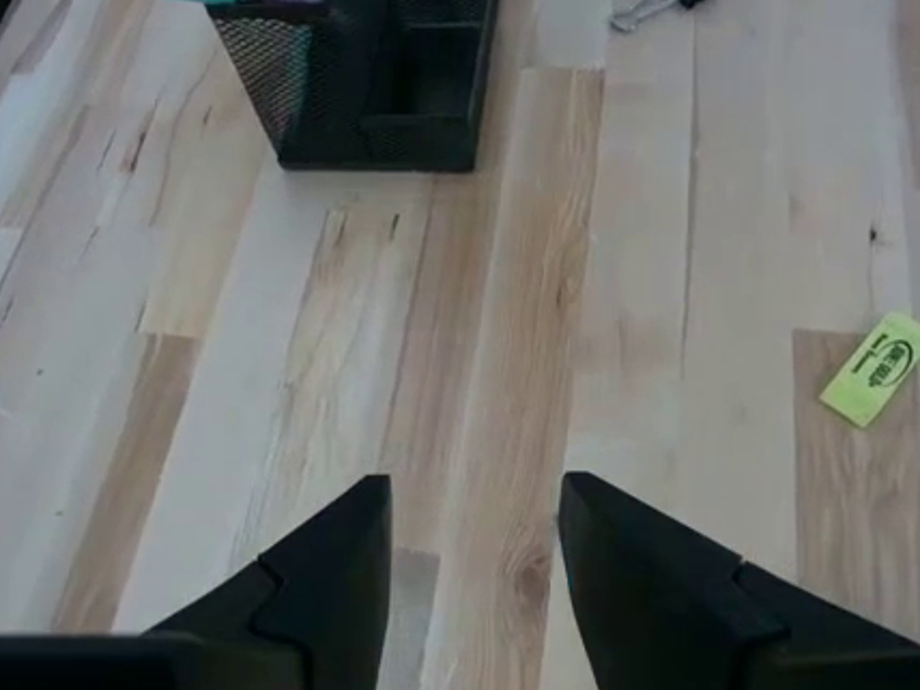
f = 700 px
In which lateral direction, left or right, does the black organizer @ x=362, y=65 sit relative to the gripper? left
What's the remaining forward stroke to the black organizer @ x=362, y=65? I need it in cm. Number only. 25.8
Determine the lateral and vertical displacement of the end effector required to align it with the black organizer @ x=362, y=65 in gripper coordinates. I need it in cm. left by 3.7 and up by 8.6
